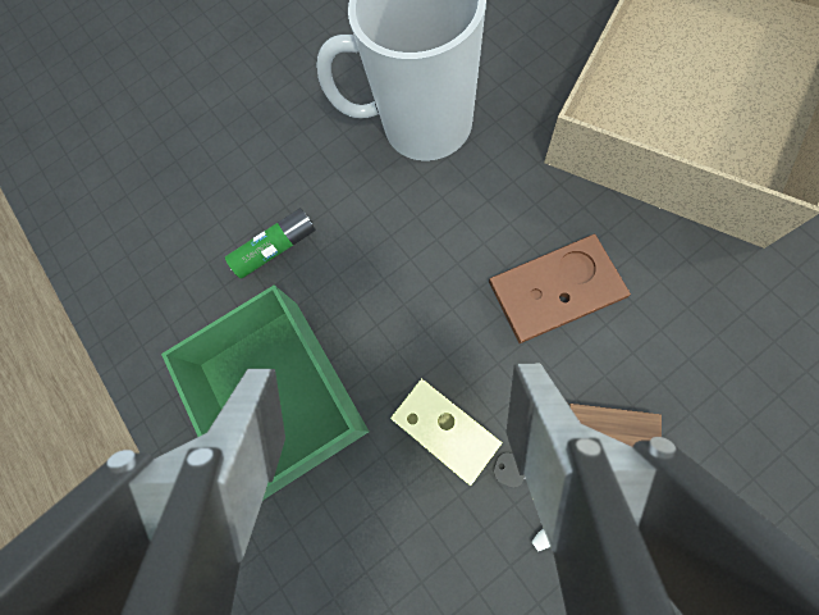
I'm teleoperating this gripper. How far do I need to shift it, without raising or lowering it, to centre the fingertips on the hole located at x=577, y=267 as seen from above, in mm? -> ~152 millimeters
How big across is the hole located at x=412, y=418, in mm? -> ~7 millimeters
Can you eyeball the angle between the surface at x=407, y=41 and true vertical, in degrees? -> ~3 deg
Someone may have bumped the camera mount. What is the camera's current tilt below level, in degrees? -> ~73 deg
